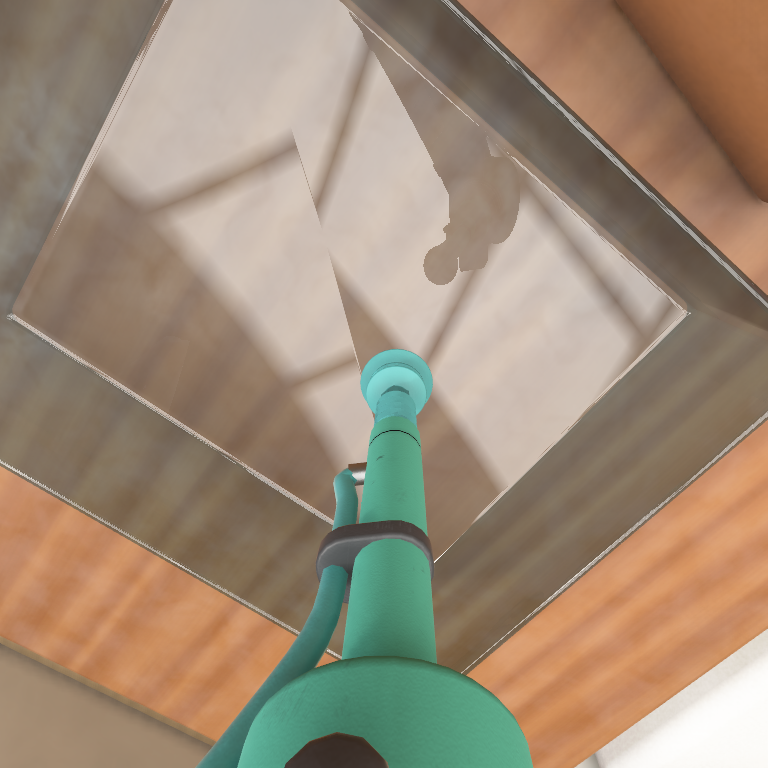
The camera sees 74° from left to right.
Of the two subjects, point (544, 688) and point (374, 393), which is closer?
point (374, 393)

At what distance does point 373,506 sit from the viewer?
130 mm

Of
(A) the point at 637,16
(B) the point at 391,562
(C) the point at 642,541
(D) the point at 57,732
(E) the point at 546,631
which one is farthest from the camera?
(D) the point at 57,732

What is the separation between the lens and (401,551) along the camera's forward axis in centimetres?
11.2

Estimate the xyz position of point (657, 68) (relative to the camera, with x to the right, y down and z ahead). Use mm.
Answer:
(166, -191, 309)

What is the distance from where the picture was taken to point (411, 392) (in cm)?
21.5

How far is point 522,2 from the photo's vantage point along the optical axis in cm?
29.8

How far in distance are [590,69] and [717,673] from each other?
43.84 inches

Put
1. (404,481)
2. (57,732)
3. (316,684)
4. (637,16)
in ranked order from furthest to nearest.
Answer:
(57,732)
(637,16)
(404,481)
(316,684)

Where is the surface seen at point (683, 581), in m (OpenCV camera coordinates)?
(0.264, 0.174, 0.449)

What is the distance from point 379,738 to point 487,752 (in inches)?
0.55

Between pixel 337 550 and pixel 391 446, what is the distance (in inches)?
1.80

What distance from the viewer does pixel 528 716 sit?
516 millimetres

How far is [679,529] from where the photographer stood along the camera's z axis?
0.429 meters

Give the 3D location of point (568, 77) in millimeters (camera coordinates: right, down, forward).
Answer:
(113, -188, 312)

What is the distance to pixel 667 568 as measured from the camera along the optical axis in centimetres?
44.4

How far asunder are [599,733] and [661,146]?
0.549 metres

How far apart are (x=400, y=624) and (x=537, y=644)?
459mm

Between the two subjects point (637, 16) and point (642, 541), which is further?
point (642, 541)

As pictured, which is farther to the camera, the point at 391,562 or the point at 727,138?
the point at 727,138

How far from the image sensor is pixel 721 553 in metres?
0.437

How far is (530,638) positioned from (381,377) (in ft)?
1.258

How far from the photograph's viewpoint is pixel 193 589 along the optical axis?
468 mm
